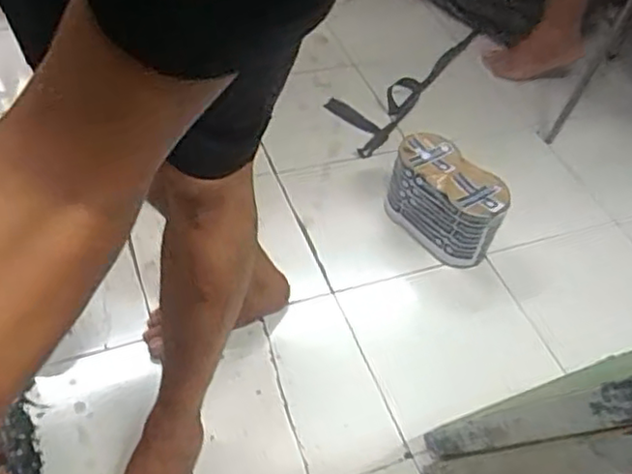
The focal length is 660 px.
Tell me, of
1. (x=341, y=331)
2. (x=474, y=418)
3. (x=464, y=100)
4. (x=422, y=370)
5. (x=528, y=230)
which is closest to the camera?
(x=474, y=418)

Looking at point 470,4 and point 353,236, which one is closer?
point 353,236

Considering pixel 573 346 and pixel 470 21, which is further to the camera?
pixel 470 21

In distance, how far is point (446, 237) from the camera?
1.139 meters

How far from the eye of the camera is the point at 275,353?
1.015m

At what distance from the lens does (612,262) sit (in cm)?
123.8

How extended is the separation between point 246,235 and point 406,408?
1.994ft

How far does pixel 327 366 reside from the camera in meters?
1.024

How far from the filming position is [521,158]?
1.428m

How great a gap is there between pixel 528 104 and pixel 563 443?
1003mm

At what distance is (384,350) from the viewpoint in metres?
1.245

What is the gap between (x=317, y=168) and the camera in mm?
1279

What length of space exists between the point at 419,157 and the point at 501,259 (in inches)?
14.19

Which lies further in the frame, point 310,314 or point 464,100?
point 464,100

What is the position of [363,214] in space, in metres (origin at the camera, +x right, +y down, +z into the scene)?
(0.094, -0.045, 1.297)

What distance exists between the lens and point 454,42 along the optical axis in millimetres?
1596

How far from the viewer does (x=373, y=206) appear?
1.292 m

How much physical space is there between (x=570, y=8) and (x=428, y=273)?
683mm

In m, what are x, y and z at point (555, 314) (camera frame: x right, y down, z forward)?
(0.466, 0.151, 1.287)

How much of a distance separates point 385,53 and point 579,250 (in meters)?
0.607

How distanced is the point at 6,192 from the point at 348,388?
769 millimetres

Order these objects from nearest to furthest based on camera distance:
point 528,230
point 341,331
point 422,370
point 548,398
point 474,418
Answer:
point 548,398 < point 474,418 < point 341,331 < point 422,370 < point 528,230

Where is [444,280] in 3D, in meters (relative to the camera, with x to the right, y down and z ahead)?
(0.238, 0.080, 1.230)
